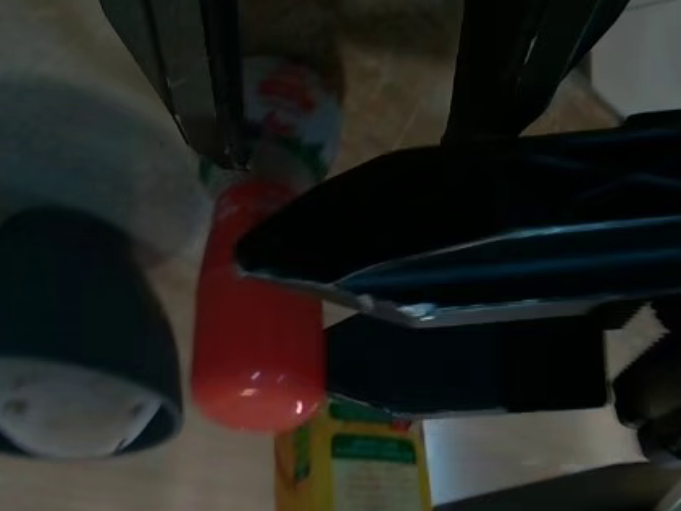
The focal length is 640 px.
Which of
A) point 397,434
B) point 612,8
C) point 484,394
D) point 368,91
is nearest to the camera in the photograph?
point 612,8

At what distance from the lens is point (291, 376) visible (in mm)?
124

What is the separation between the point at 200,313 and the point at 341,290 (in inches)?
2.11

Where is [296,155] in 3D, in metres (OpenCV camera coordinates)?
(-0.011, -0.024, 0.154)

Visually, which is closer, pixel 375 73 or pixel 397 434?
pixel 375 73

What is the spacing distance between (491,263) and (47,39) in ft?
0.44

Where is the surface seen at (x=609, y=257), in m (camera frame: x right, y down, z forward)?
(0.034, 0.000, 0.084)

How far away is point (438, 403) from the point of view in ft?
0.50

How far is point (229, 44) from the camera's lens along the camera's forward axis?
0.08 metres

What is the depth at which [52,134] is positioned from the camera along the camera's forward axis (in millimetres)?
187

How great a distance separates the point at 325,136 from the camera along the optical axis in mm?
162

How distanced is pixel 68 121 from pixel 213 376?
4.07 inches

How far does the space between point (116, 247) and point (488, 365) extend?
0.14 metres

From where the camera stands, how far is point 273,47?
0.17 meters

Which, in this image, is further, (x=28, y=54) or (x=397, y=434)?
(x=397, y=434)

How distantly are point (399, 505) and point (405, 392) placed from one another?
20.5 cm

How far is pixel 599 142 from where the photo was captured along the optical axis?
3.37 inches

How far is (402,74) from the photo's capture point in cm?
17.7

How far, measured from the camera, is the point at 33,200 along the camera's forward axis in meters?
0.21

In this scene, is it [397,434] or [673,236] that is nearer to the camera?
[673,236]

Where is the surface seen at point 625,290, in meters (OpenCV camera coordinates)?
(0.036, 0.004, 0.084)

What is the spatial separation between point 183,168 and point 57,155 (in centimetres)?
3.9

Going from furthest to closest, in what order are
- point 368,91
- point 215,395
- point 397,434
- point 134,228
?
1. point 397,434
2. point 134,228
3. point 368,91
4. point 215,395
